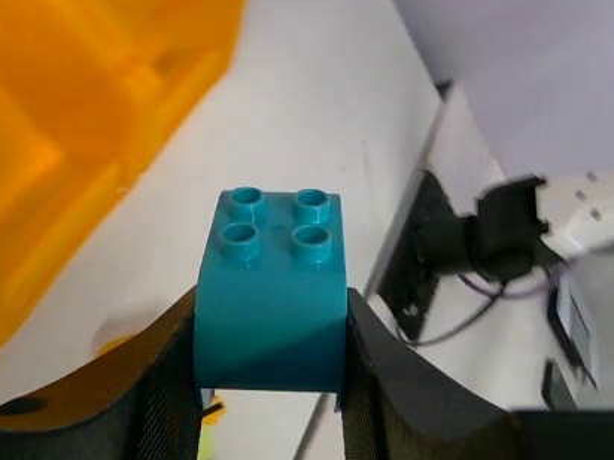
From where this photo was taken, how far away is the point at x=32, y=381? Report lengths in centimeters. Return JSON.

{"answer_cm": 28.7}

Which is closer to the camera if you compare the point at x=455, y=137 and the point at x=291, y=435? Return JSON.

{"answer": "point at x=291, y=435"}

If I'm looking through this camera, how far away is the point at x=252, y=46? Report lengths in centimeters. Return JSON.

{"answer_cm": 47.2}

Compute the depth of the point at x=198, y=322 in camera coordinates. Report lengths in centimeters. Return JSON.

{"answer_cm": 12.4}

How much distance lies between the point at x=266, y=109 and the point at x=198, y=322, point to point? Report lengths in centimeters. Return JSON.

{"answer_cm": 36.9}

